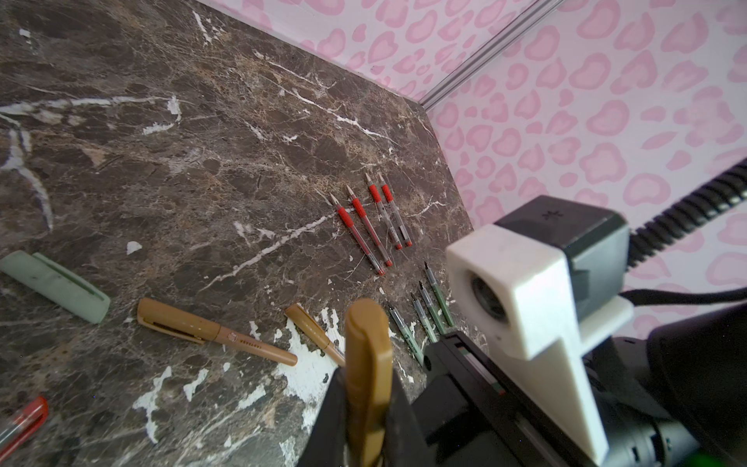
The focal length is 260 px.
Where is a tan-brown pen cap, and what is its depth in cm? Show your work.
Location: (367, 323)
Endpoints: (345, 382), (391, 382)
Size in pixels = 391 - 345 = 46 px
Physical size ≈ 1.3 cm
Distance = focal length · physical size / size in pixels = 260 · 1.3 / 46 = 7.3 cm
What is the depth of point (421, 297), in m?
0.460
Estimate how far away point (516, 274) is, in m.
0.073
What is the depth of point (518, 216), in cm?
9.2
